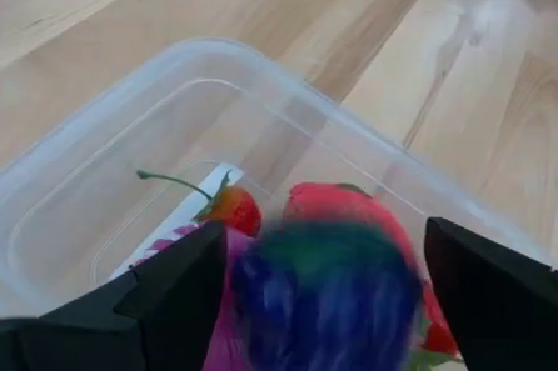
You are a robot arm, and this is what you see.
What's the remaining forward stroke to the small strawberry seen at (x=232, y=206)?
~1.8 in
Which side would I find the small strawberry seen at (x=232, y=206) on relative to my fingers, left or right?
left
